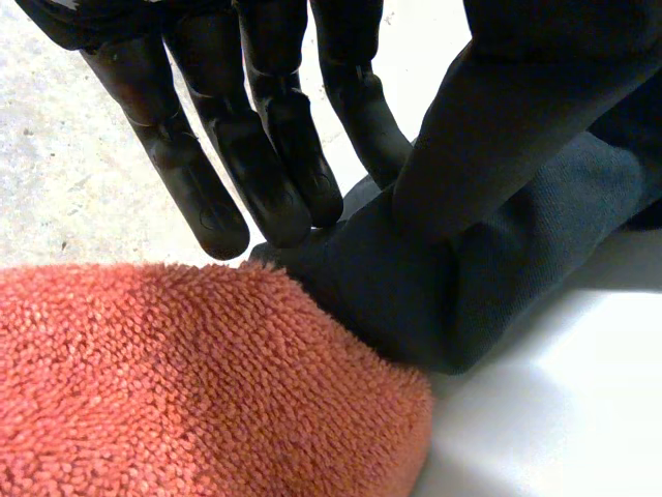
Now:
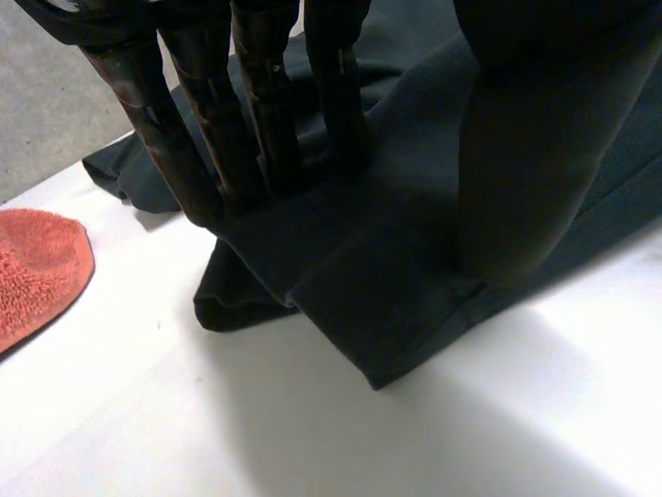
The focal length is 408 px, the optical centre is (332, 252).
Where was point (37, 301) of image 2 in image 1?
[396, 426]
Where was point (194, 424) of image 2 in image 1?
out of view
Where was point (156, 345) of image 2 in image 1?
out of view
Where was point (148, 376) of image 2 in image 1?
out of view
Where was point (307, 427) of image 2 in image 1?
out of view
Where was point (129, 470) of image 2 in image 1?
out of view
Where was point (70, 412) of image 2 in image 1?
out of view
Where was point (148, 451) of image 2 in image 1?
out of view
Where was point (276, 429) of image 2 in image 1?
out of view
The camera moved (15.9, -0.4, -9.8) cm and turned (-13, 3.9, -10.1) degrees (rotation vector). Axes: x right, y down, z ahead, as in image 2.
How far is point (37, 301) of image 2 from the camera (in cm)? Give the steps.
Match in image 1: (396, 426)
Lens distortion: small
Without the rotation = (396, 426) rotated by (13, -3.9, 10.1) degrees = (343, 330)
Parallax in x = 343 - 37 = 306 px
Pixels from centre = 343 - 332 = 11 px
Depth = (focal length * move right - pixels from centre * move ahead) / parallax = (408 * 15.9 - 11 * (-9.8)) / 306 = (6487.2 - (-107.8)) / 306 = 6595 / 306 = 21.6 cm
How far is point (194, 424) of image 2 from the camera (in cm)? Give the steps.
Match in image 1: out of view, so can't triangulate
Estimated depth ≈ 13.8 cm
